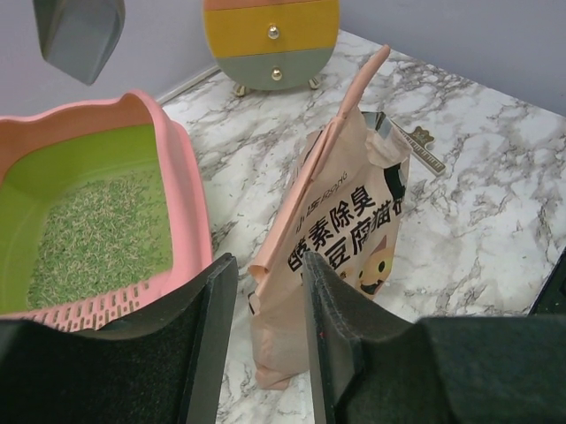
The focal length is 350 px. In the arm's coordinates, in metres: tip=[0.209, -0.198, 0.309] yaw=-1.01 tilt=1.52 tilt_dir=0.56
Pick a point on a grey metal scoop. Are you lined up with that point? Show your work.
Grey metal scoop: at (80, 31)
Going straight down, the gripper lands at: (293, 392)
Offset right in the image ≈ -0.199 m
Offset up in the image ≈ 0.285 m
Image right, in the arm's axes = (cos(yaw), sin(yaw)) = (cos(-1.01), sin(-1.01)) = (0.532, -0.847)
Image up, in the arm's axes = (-sin(yaw), cos(yaw)) = (0.847, 0.532)
Move = offset right × image right + offset up × image up = -0.199 × (0.532, -0.847) + 0.285 × (0.847, 0.532) = (0.136, 0.320) m
Target = tip + move = (0.209, -0.198) + (0.136, 0.320) = (0.345, 0.122) m
Distance to move = √(0.136² + 0.320²) = 0.348 m
Lined up (within 0.02 m)? 0.348 ≥ 0.02, so no
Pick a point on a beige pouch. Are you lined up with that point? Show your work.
Beige pouch: at (340, 209)
Going straight down, the gripper lands at: (293, 392)
Offset right in the image ≈ 0.049 m
Offset up in the image ≈ 0.102 m
Image right, in the arm's axes = (cos(yaw), sin(yaw)) = (cos(-1.01), sin(-1.01)) = (0.532, -0.847)
Image up, in the arm's axes = (-sin(yaw), cos(yaw)) = (0.847, 0.532)
Move = offset right × image right + offset up × image up = 0.049 × (0.532, -0.847) + 0.102 × (0.847, 0.532) = (0.112, 0.013) m
Target = tip + move = (0.209, -0.198) + (0.112, 0.013) = (0.321, -0.185) m
Distance to move = √(0.112² + 0.013²) = 0.113 m
Lined up (within 0.02 m)? 0.113 ≥ 0.02, so no
